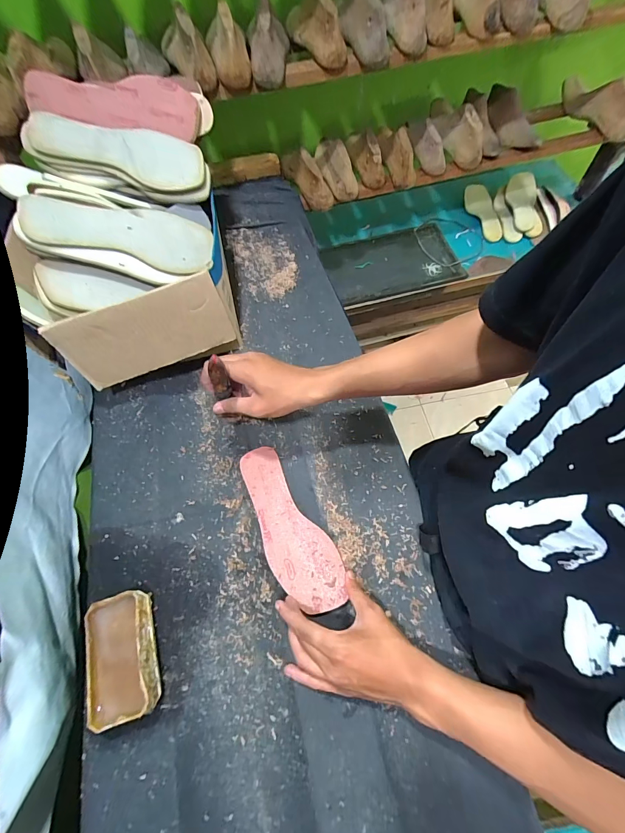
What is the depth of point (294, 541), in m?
0.485
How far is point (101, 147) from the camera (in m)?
0.505
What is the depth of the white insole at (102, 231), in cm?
48.9
